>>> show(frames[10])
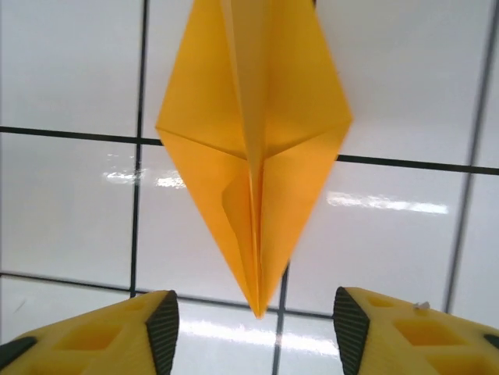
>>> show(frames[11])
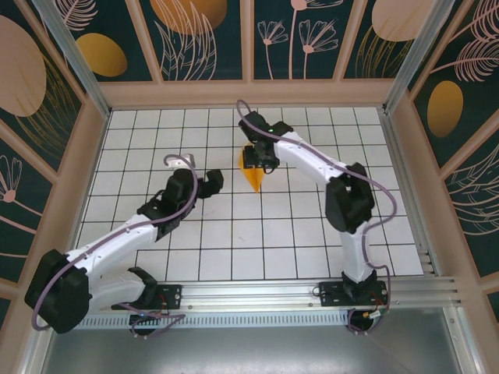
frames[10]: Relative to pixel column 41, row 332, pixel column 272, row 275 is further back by 12.1 centimeters.
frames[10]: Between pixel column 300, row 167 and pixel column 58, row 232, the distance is 16.7 centimeters.
